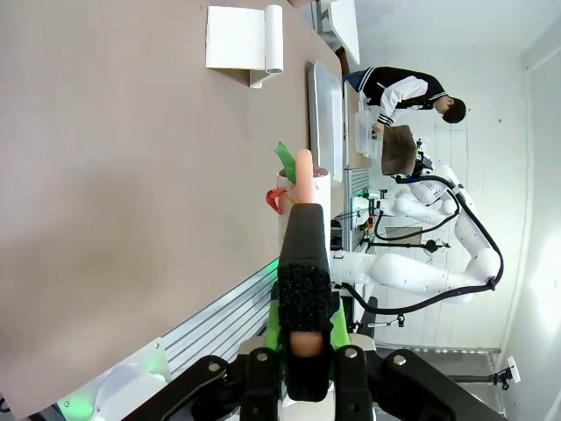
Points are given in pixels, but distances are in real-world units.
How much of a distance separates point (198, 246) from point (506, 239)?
3.931 meters

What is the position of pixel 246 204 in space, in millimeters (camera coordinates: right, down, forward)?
(-57, -18, 538)

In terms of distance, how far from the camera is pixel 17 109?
182 mm

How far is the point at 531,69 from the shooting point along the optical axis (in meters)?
2.545

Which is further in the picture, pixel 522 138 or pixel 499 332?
pixel 499 332

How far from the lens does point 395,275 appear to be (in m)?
0.950

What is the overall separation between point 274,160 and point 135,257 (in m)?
0.378

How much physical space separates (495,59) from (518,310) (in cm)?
303.6

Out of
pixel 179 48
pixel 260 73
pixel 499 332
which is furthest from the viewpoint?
pixel 499 332

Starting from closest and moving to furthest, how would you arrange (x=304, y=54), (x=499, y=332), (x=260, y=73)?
(x=260, y=73), (x=304, y=54), (x=499, y=332)

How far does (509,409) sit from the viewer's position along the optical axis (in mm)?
2373

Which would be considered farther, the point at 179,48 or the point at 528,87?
the point at 528,87

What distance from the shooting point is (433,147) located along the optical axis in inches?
134.68

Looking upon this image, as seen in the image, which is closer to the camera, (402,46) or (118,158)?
(118,158)

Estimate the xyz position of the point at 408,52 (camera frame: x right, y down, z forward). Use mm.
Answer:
(1582, -2009, 3351)

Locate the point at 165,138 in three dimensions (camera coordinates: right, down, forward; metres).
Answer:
(-0.135, -0.091, 0.350)

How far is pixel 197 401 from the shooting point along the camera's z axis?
3.34 inches

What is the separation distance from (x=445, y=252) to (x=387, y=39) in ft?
8.764

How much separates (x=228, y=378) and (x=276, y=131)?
58.6cm

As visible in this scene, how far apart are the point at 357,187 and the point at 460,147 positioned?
1.883 meters

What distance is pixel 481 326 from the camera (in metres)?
3.409

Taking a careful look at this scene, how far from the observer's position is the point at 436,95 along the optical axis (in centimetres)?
227.5

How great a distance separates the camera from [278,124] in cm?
63.9
